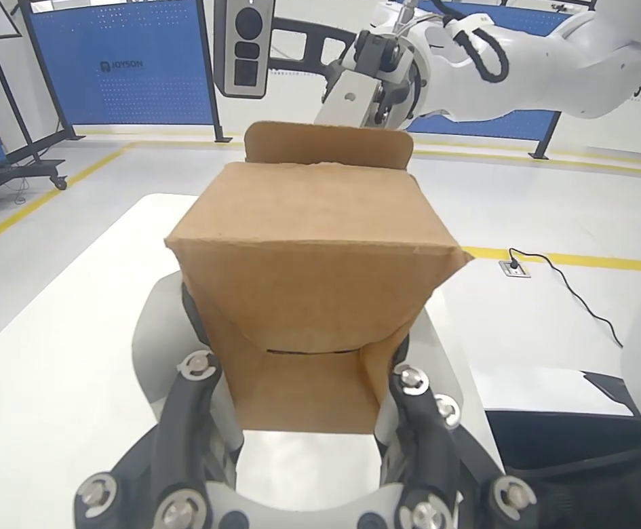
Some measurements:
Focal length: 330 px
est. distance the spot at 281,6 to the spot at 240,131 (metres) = 1.0
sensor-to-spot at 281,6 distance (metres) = 2.5
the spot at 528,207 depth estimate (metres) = 2.2
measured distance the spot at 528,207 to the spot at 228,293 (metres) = 2.5
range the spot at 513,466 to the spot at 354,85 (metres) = 0.7
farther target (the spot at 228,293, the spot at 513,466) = spot at 513,466
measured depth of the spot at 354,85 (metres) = 0.2
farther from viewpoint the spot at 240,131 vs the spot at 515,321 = spot at 240,131
